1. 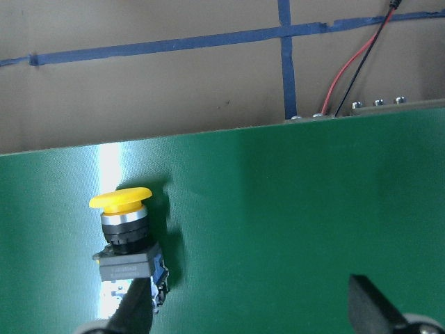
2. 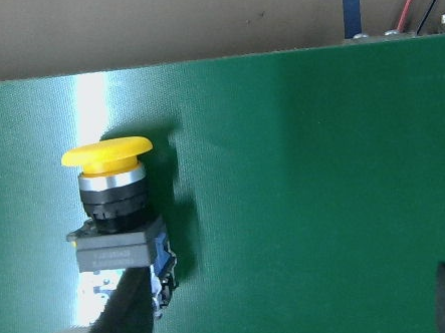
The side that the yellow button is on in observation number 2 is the left.
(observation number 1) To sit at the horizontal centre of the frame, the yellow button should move right.
